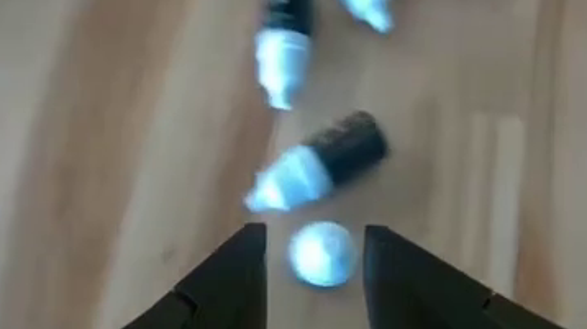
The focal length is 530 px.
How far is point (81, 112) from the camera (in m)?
0.198
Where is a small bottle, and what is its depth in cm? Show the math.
Pixel: (341, 153)
Endpoints: (247, 206), (380, 131)
Size in pixels = sqrt((380 - 247)^2 + (206 - 131)^2) = 153 px
Physical size: about 5.2 cm
Distance = focal length * physical size / size in pixels = 530 * 5.2 / 153 = 18.0 cm
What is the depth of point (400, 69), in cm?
20.0
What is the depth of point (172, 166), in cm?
19.1
